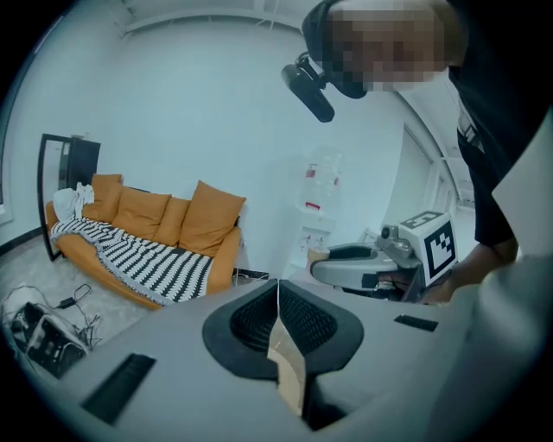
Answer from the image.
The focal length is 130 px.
### Out of the spot at x=356, y=152 and the spot at x=252, y=104, which is closer in?
The spot at x=252, y=104

### Along the viewing direction, how far away is the spot at x=193, y=181?
100.6cm

### distance from camera to the spot at x=179, y=196?
100.3cm

### Of the spot at x=282, y=229 and the spot at x=339, y=300, which sits deeper in the scene?
The spot at x=282, y=229

### Distance of the spot at x=181, y=193 from the lens?
100.3cm

